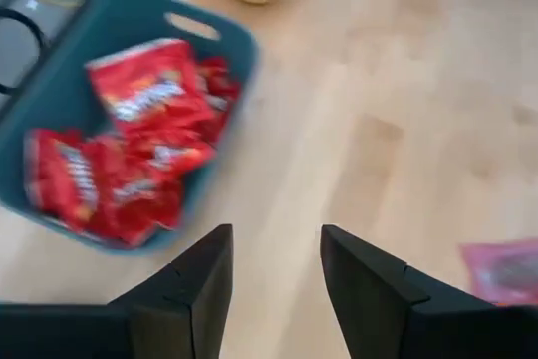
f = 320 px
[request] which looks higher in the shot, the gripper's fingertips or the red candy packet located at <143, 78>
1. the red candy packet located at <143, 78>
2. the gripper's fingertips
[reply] 1
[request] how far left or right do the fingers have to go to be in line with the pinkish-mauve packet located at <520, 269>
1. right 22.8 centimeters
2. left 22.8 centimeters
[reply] 1
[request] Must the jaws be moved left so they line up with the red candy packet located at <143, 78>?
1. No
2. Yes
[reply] 2
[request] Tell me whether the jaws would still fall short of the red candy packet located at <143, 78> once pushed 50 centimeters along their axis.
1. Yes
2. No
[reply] 2
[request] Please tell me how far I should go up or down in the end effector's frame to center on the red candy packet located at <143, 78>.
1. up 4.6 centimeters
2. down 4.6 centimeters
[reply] 1
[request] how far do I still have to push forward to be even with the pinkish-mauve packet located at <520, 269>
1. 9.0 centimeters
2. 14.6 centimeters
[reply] 2
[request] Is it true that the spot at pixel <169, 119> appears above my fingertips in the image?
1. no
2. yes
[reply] 2
